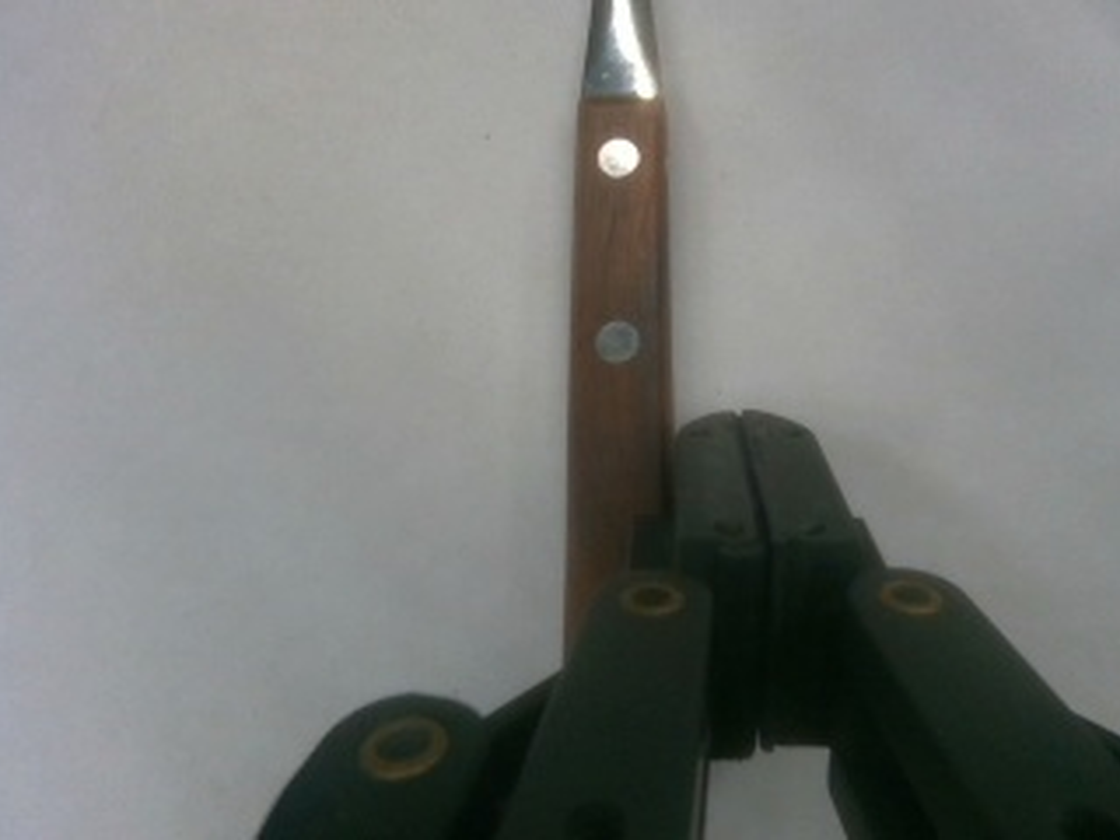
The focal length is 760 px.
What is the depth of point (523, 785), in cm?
5.0
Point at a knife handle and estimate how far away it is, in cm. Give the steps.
Pixel: (617, 306)
Opposite edges: (573, 372), (671, 373)
Span in the image = √((671 - 573)² + (373 - 372)²) = 98 px
Real span ≈ 1.2 cm
Distance from the camera = focal length × real span / span in the image = 760 × 1.2 / 98 = 9.3 cm
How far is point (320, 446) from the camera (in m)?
0.116
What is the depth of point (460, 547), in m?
0.114
